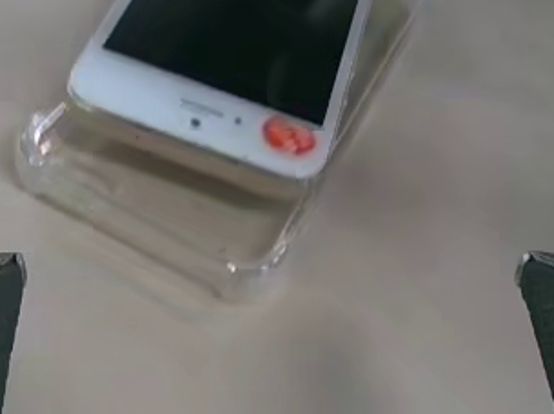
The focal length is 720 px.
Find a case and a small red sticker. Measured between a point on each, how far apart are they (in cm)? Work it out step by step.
Case: pixel (227, 236), depth ≈ 14.3 cm
Small red sticker: pixel (291, 138), depth ≈ 14.6 cm
Offset in the image plane ≈ 2.4 cm
Depth offset = 14.6 - 14.3 = 0.3 cm
Straight-line distance = √(offset in the image plane² + depth offset²) = √(2.4² + 0.3²) = 2.4 cm
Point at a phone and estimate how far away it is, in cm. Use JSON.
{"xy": [222, 51], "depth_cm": 15.8}
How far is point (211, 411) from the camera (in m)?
0.121
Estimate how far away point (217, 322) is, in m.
0.133
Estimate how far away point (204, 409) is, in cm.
12.1
